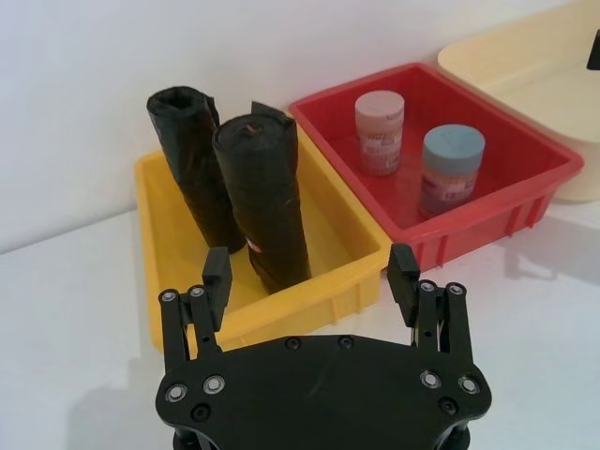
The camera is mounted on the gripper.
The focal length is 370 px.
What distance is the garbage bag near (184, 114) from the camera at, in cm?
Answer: Roughly 26.7 cm
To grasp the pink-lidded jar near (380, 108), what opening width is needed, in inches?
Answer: Roughly 1.8 in
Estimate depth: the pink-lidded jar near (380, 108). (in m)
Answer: Roughly 0.381 m
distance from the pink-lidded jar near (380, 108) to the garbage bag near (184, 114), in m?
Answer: Roughly 0.207 m
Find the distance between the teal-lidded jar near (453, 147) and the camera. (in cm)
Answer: Roughly 31.8 cm
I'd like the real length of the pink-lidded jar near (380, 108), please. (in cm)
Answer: Roughly 9.3 cm
